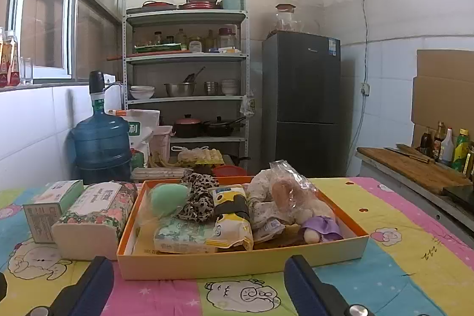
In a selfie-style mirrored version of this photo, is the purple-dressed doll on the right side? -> no
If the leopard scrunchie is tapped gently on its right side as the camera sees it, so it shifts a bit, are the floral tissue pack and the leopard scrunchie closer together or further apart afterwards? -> closer together
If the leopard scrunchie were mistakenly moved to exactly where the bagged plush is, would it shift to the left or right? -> right
